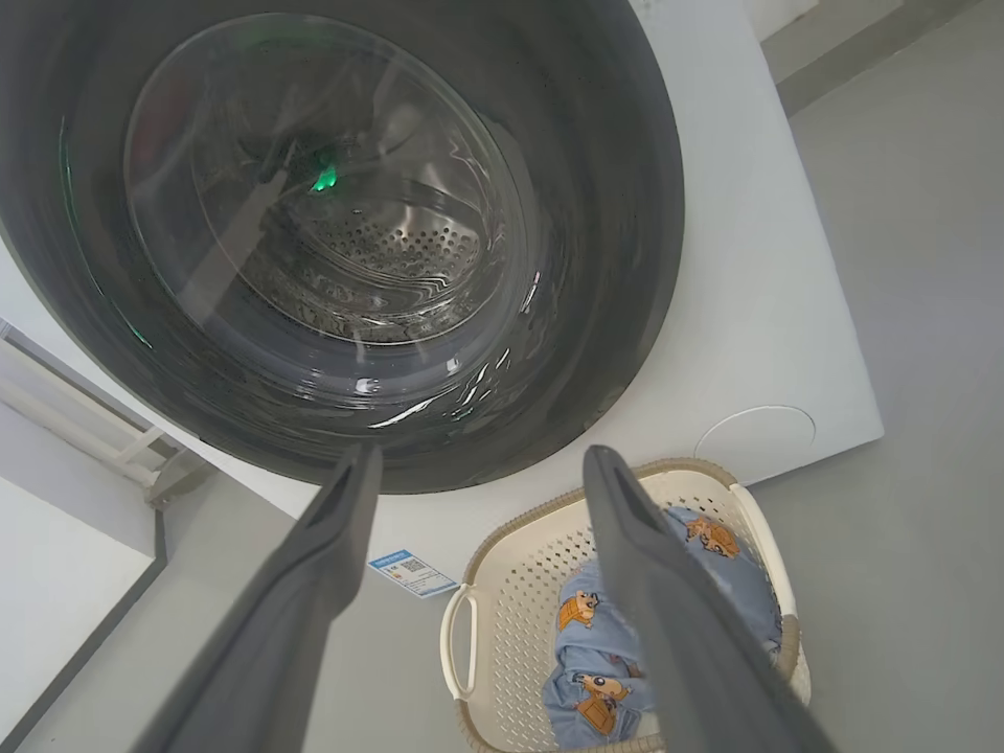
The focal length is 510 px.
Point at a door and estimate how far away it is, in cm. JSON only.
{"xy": [634, 209], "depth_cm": 30.6}
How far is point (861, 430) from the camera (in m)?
0.48
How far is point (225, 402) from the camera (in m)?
0.48
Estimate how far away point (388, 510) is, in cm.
59.9
